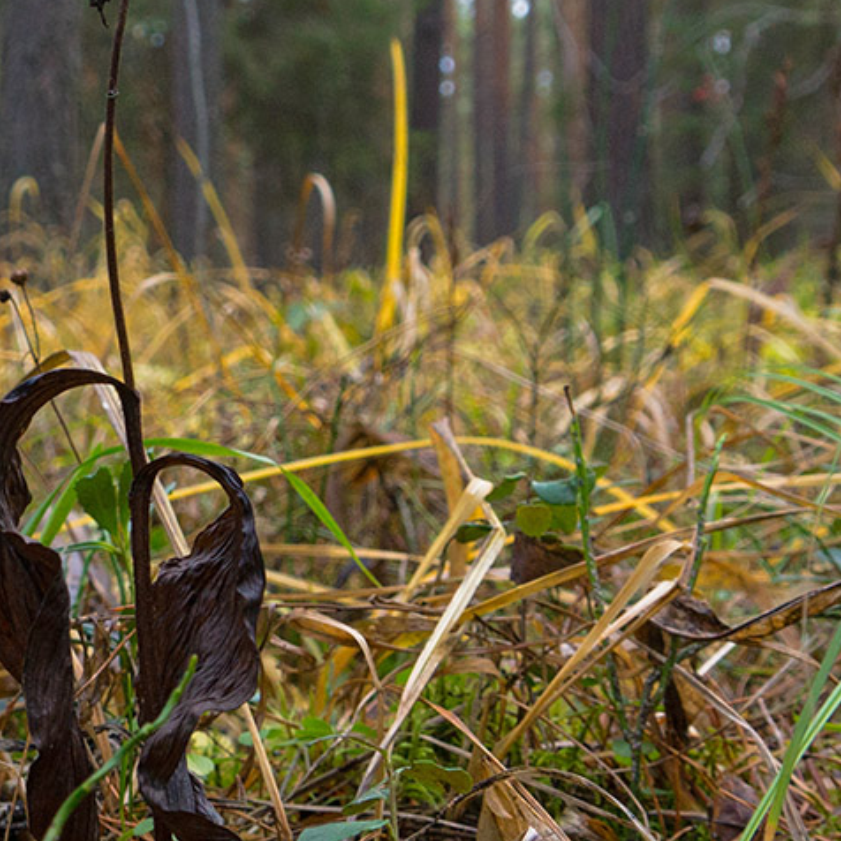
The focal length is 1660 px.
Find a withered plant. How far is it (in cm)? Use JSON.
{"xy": [177, 589], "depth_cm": 35.8}
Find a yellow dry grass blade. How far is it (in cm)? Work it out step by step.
Position in the image: (396, 193)
Opposite edges: (386, 331), (403, 48)
Span in the image = sqrt((403 - 386)^2 + (331 - 48)^2) = 284 px
Real span ≈ 13.8 cm
Depth = focal length * real span / span in the image = 1660 * 13.8 / 284 = 80.7 cm
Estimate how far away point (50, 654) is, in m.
0.356
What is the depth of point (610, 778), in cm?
48.3
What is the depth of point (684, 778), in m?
0.478
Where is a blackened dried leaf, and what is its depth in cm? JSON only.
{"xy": [37, 626], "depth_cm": 35.5}
